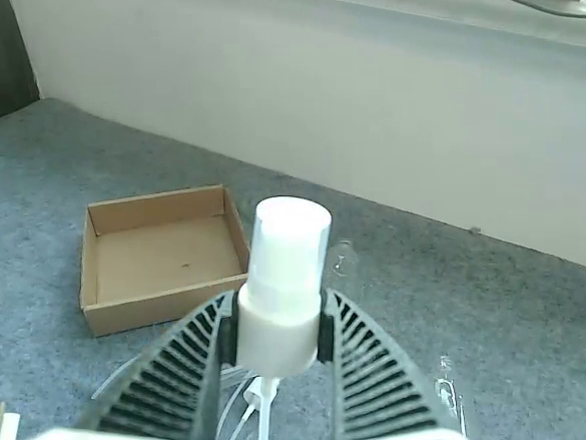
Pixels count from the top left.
> Figure out the depth difference between the spot at 65,28 and the closer spot at 244,0
Use centimeters. A rough figure will do.
14 cm
> Which of the spot at 74,164 and the spot at 32,252 is the camera farther from?
The spot at 74,164
> how far apart the spot at 244,0 and the cardboard box at 163,257
Use centimeters. A rough figure will do.
30 cm
